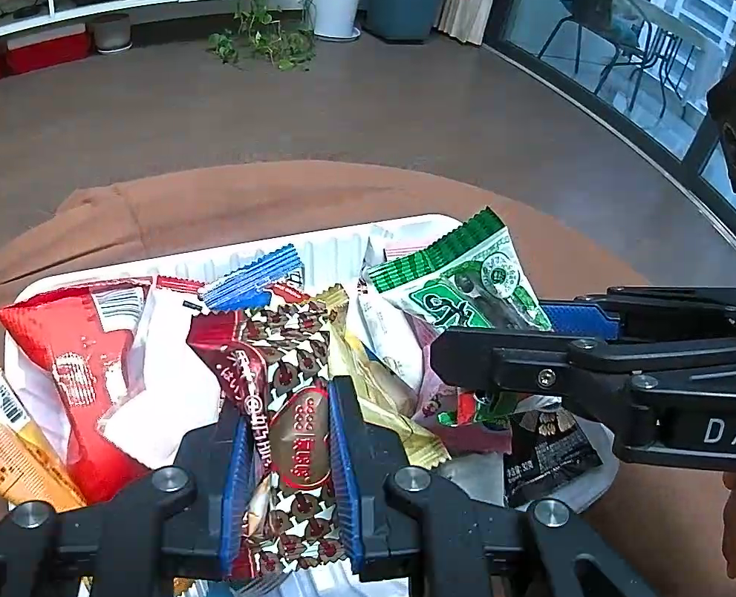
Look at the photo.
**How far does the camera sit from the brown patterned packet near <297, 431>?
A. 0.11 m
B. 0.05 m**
A.

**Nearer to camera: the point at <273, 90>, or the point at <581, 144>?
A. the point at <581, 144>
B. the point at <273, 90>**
B.

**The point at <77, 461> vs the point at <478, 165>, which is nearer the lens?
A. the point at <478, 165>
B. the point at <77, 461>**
B.

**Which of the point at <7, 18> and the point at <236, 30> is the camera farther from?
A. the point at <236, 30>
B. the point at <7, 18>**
A.

